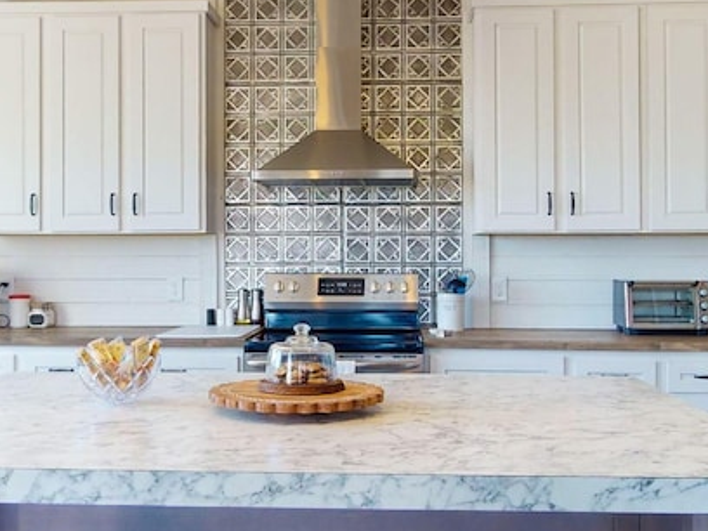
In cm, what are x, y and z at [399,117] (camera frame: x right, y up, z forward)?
(25, 79, 377)

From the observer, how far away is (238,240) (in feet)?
12.5

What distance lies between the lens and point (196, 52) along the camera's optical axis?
348 centimetres

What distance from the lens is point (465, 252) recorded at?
3765 millimetres

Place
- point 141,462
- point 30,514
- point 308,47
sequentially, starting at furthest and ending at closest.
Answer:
point 308,47 > point 30,514 > point 141,462

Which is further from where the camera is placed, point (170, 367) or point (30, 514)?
point (170, 367)

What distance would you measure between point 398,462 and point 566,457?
0.30m

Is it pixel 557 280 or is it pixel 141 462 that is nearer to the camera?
pixel 141 462

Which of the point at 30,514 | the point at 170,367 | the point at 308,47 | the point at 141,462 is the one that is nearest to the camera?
the point at 141,462

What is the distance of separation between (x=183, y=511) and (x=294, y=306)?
2.12 meters

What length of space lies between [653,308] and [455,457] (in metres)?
2.53

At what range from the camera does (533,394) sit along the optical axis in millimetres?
1824

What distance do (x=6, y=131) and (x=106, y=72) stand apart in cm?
59

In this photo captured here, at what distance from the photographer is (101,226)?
3527mm

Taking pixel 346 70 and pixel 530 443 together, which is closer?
pixel 530 443

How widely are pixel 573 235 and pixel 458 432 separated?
2433 millimetres

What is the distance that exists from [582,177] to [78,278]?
2.69m

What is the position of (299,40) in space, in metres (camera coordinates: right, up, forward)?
(-0.30, 1.21, 3.79)

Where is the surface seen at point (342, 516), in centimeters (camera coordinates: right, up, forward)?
(-2, -52, 148)

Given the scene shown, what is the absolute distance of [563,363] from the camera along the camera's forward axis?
3.19m

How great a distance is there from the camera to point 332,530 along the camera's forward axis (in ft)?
4.88

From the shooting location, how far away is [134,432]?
1.41 metres

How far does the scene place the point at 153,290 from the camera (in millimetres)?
3851
